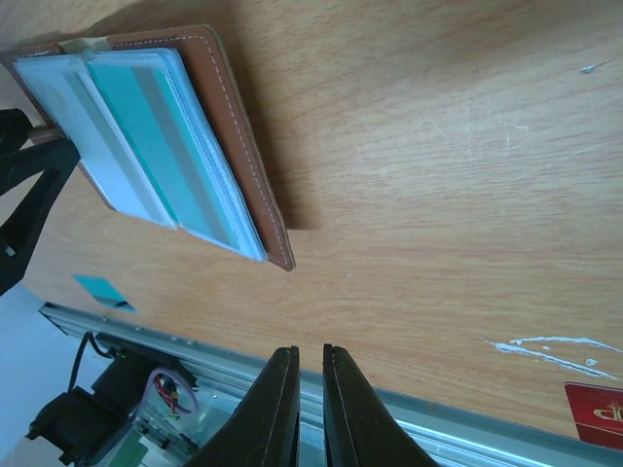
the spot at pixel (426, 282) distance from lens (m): 0.17
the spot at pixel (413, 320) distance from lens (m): 0.19
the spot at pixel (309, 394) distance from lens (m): 0.32
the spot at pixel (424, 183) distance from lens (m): 0.13
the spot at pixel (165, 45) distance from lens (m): 0.12
